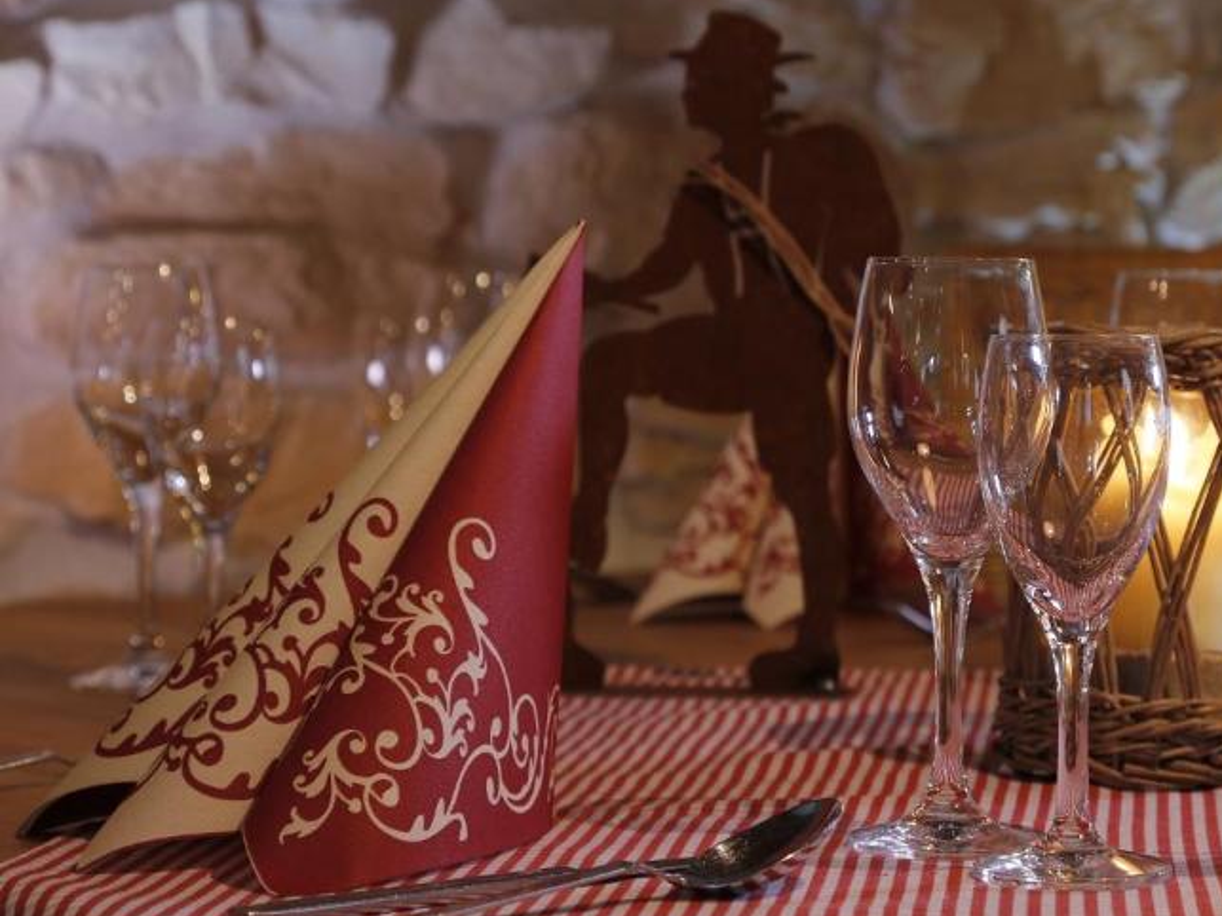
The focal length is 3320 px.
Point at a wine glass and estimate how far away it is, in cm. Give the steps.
Position in the image: (935, 491)
Edge pixels: (928, 259), (941, 854)
Size in the image = √((941 - 928)² + (854 - 259)²) = 595 px
True size ≈ 19.9 cm
Distance from the camera = focal length · true size / size in the image = 3320 · 19.9 / 595 = 111.0 cm
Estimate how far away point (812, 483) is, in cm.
138.9
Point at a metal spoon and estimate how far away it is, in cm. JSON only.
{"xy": [519, 886], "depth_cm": 98.9}
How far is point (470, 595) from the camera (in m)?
1.07
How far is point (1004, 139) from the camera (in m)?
1.97
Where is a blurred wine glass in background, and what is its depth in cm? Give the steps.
Position in the image: (132, 401)
Edge pixels: (132, 690), (151, 263)
Size in the image = √((151 - 132)² + (690 - 263)²) = 427 px
True size ≈ 18.1 cm
Distance from the camera = focal length · true size / size in the image = 3320 · 18.1 / 427 = 140.7 cm
